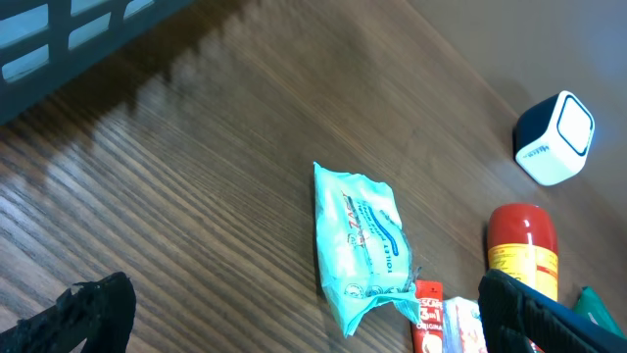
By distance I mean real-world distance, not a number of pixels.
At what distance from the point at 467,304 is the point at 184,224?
24.0 cm

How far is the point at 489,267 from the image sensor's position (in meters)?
0.340

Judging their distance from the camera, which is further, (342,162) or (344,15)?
(344,15)

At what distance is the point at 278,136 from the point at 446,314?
0.201m

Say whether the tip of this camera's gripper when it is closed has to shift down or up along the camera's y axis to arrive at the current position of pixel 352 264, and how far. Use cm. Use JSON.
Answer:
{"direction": "down", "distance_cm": 2.1}

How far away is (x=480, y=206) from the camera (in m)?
0.384

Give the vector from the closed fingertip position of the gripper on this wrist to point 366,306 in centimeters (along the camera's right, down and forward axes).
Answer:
(3.3, 4.5, 9.8)

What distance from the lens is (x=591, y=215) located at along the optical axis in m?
0.582

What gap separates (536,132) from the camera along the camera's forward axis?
0.477 meters

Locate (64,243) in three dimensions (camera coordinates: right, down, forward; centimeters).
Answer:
(-12.5, 3.3, 15.6)

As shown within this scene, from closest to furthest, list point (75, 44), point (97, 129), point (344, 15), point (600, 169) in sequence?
point (75, 44) < point (97, 129) < point (344, 15) < point (600, 169)

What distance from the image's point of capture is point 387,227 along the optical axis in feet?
0.744

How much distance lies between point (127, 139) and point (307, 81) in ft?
0.562

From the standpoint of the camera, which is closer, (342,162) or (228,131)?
(228,131)

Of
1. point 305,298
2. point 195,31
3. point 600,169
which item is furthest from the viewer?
point 600,169

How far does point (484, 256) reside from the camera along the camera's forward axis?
34.5 cm

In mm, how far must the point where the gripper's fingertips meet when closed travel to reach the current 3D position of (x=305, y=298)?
128

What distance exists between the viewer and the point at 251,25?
0.298 meters

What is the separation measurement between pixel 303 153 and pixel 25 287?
186 millimetres

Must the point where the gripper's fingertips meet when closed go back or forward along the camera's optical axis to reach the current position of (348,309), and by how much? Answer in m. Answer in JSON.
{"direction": "forward", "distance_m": 0.095}

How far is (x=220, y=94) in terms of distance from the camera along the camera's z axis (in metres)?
0.246

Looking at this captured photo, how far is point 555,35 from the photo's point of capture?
1.642ft

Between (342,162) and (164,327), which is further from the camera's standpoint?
(342,162)

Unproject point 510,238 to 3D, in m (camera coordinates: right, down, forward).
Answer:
(0.197, 0.062, 0.317)

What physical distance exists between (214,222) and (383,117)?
0.226 m

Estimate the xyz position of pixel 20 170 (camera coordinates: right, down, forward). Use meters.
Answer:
(-0.149, -0.004, 0.159)

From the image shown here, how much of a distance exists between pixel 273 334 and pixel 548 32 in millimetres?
600
